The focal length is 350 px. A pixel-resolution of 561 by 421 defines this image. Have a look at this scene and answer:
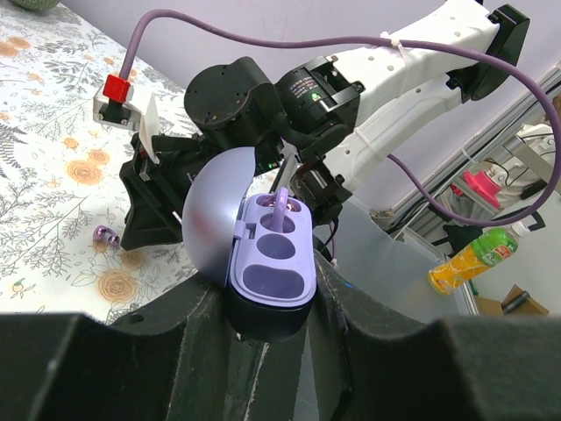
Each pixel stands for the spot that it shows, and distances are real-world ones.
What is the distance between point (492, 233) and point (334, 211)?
0.402m

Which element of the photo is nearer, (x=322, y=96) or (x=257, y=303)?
(x=257, y=303)

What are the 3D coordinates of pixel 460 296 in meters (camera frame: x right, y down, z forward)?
(0.447, 0.197, 0.815)

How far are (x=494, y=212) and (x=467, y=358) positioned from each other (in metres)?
1.618

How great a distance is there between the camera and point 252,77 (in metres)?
0.269

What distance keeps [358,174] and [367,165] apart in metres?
0.019

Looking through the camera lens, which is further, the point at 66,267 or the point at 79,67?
the point at 79,67

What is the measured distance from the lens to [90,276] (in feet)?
1.184

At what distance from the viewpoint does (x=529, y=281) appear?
86.56 inches

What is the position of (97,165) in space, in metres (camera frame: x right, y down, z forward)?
(-0.241, -0.066, 0.468)

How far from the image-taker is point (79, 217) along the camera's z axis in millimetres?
400

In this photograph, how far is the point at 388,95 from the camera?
0.370 m

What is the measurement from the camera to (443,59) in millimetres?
367

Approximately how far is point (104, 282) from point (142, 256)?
0.057 meters

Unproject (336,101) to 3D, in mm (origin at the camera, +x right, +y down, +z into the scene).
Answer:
(59, -106, 325)

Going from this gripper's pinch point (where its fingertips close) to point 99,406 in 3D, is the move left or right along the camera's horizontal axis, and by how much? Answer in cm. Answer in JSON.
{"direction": "left", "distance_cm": 1.9}

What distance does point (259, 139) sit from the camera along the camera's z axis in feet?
1.002

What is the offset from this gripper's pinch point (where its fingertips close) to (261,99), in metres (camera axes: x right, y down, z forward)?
(-0.008, -0.112, 0.133)

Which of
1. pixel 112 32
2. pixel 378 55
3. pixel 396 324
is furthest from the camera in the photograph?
pixel 112 32

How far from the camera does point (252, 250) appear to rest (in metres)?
0.110

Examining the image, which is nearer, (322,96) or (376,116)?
(322,96)

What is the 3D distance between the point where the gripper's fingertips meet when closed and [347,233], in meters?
0.596

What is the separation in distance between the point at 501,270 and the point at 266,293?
2780 millimetres

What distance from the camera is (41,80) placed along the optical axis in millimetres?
518

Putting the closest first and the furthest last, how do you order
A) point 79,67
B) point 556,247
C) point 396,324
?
point 396,324
point 79,67
point 556,247

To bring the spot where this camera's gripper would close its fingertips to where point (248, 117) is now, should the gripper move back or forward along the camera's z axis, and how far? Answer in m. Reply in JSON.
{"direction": "forward", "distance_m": 0.128}

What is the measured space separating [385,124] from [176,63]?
0.518 meters
